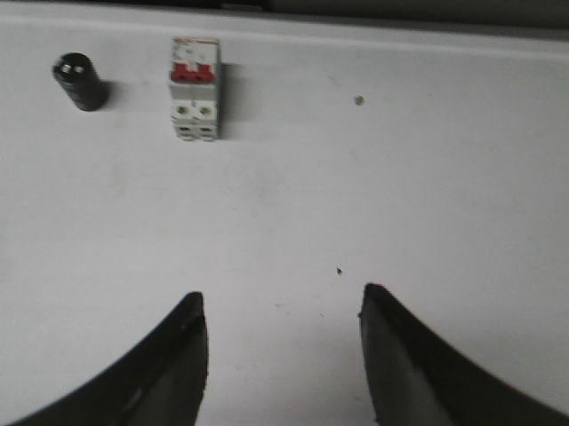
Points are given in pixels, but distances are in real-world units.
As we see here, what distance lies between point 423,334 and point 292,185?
30.2 centimetres

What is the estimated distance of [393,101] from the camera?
1.379 feet

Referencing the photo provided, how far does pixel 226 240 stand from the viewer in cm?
36.6

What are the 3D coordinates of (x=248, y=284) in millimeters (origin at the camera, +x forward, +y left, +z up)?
(357, 27, -67)

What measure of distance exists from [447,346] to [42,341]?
1.093 feet

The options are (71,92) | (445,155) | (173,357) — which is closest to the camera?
(173,357)

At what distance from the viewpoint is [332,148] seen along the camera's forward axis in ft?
1.313

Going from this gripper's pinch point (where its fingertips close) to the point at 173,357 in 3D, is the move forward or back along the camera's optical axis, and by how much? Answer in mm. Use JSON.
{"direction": "back", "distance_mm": 34}

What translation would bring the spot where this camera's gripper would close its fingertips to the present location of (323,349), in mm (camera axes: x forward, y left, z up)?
(232, -30, -84)

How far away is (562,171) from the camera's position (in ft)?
1.367

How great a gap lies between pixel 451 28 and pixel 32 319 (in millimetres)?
463

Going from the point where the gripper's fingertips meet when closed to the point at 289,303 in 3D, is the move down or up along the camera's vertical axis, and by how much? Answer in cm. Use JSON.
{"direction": "down", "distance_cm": 5.0}

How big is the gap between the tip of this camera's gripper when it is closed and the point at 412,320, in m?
0.035

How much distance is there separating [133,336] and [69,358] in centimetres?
4.7

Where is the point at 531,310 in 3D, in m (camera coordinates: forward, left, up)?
(0.374, -0.212, -0.091)

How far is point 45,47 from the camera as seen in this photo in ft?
1.313

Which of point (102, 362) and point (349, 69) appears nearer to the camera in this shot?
point (102, 362)

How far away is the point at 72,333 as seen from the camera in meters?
0.334

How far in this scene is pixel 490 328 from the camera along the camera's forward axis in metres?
0.366

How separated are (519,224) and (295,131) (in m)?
0.218

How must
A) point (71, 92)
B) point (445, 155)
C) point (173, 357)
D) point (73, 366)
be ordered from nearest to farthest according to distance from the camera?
point (173, 357)
point (73, 366)
point (71, 92)
point (445, 155)

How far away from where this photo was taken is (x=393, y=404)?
89 mm

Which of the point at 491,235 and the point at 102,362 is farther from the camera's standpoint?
the point at 491,235

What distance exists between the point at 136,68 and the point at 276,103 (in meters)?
0.132

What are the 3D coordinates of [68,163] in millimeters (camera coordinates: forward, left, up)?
(372, 180, 33)

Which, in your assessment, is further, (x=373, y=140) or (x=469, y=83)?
(x=469, y=83)

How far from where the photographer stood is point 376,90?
0.422m
